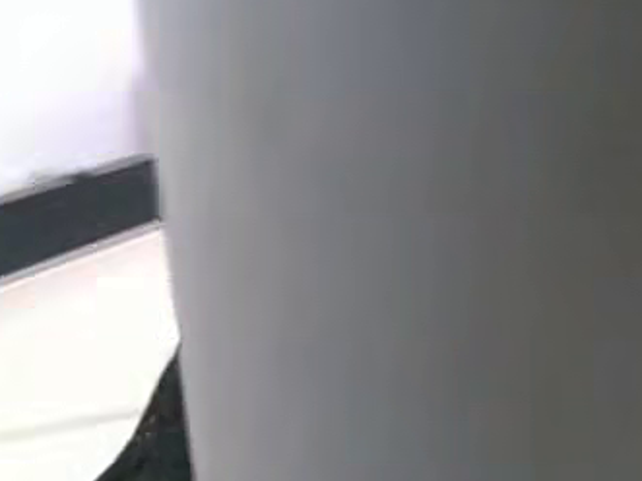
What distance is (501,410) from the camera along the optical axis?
0.161 feet

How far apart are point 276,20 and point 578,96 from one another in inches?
0.67

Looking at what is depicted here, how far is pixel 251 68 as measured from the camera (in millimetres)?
47

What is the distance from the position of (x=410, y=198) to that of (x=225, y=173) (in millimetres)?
12

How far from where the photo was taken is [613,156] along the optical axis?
0.141 ft

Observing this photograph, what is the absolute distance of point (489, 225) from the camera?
0.045 meters

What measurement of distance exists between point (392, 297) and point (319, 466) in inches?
0.56

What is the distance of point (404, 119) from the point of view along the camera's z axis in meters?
0.044

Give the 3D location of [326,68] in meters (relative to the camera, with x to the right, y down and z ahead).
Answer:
(0.000, -0.009, 0.045)

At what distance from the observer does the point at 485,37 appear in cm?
4.2

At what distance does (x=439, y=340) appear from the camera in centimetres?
4.8

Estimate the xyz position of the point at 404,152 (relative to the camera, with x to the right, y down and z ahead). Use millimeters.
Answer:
(5, -5, 45)

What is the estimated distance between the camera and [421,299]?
47 millimetres

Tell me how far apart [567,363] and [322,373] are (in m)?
0.015

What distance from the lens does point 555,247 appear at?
4.5 cm

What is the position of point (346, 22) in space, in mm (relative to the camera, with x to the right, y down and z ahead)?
(1, -12, 43)
